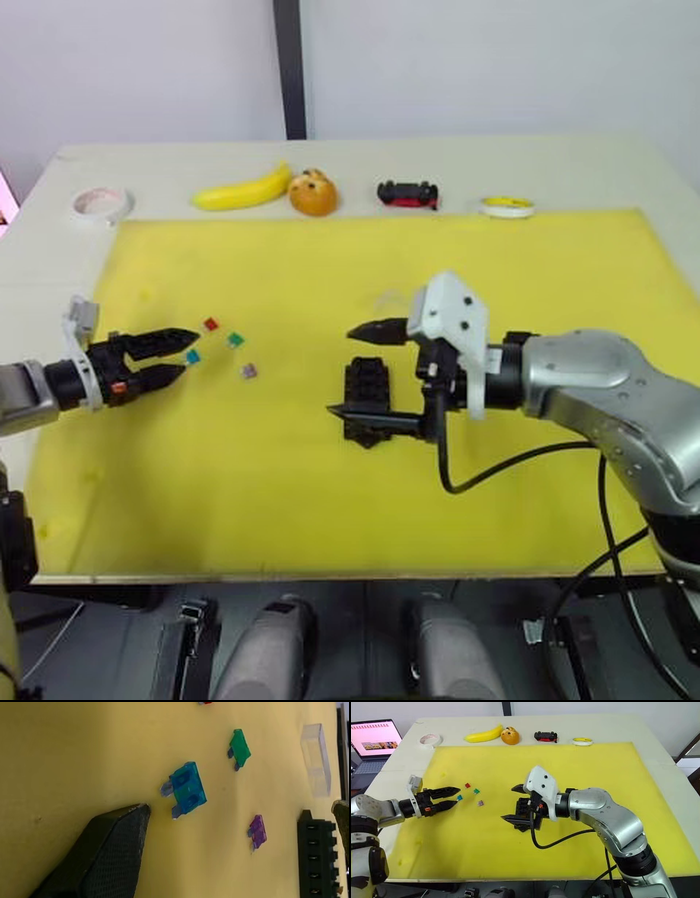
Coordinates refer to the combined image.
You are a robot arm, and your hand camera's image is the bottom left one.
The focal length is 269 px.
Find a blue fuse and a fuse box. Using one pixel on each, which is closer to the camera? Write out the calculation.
Blue fuse: at (186, 787), depth ≈ 10.7 cm
Fuse box: at (319, 868), depth ≈ 25.6 cm
Compare the depths: 10.7 < 25.6
Closer to the camera: blue fuse
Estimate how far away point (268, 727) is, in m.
0.21
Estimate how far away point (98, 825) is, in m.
0.07
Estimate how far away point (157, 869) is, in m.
0.10
